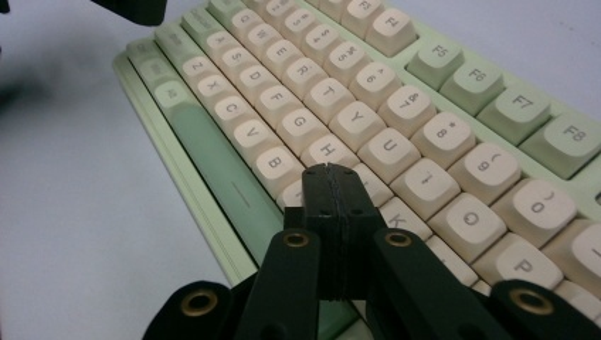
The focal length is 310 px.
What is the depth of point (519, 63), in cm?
17.0
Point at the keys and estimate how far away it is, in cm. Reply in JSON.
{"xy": [340, 91], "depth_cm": 13.5}
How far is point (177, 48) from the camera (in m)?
0.17
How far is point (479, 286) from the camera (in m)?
0.09
